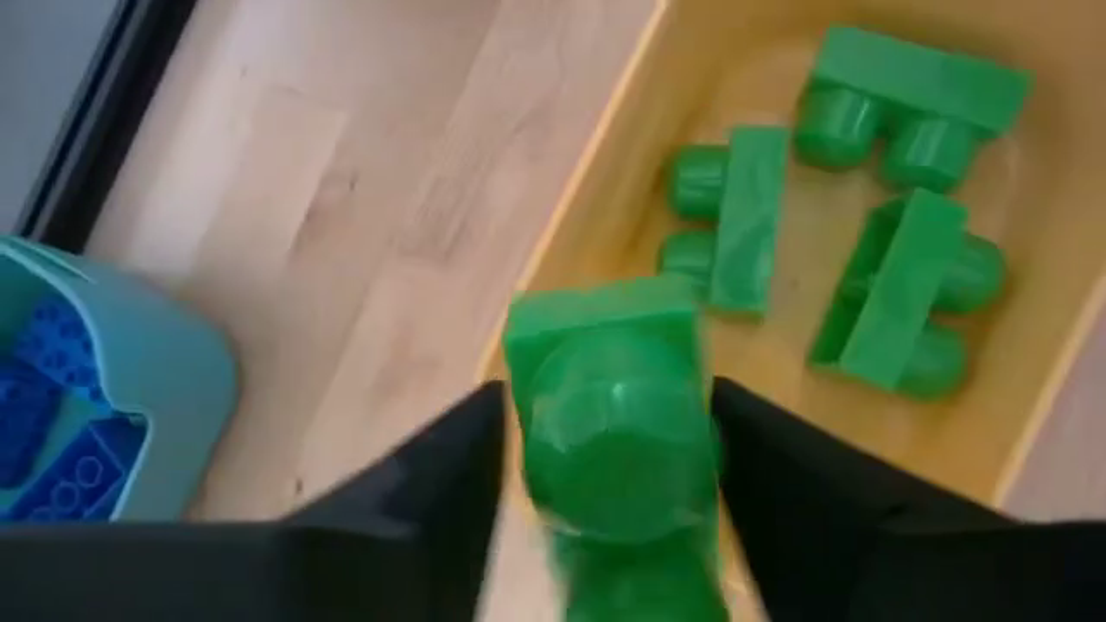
Prompt: If this were one lens of a stereo pair, which would show the larger disparity between left and right images: the blue block at <28, 389> or the green block at <600, 344>?
Response: The green block.

Prompt: If you numbered the green block at <600, 344> and the blue block at <28, 389> from right to left, which would get number 1: the green block at <600, 344> or the blue block at <28, 389>?
Response: The green block.

